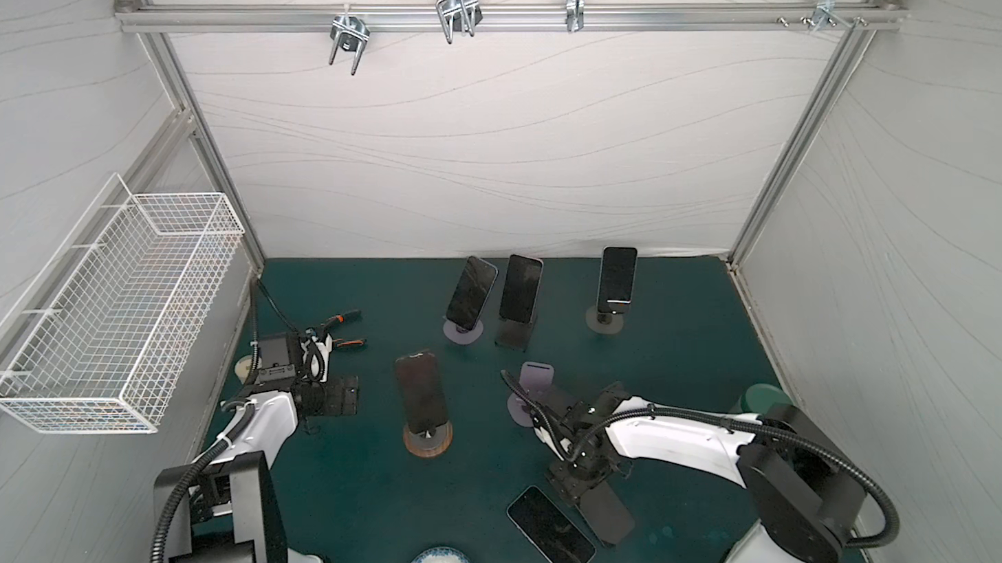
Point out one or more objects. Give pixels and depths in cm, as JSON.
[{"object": "black phone", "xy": [616, 280], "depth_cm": 102.0}, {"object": "black phone", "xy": [477, 281], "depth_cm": 101.3}, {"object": "black phone", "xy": [530, 509], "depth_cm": 84.9}, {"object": "black phone", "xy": [520, 293], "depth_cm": 104.0}, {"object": "wooden base phone stand", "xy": [432, 443], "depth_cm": 93.0}, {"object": "black stand", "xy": [514, 335], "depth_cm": 111.1}]
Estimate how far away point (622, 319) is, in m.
1.135
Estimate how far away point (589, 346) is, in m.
1.113
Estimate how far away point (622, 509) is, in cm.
84.1
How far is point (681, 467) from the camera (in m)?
0.577
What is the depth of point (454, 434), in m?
0.944
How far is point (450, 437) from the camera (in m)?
0.941
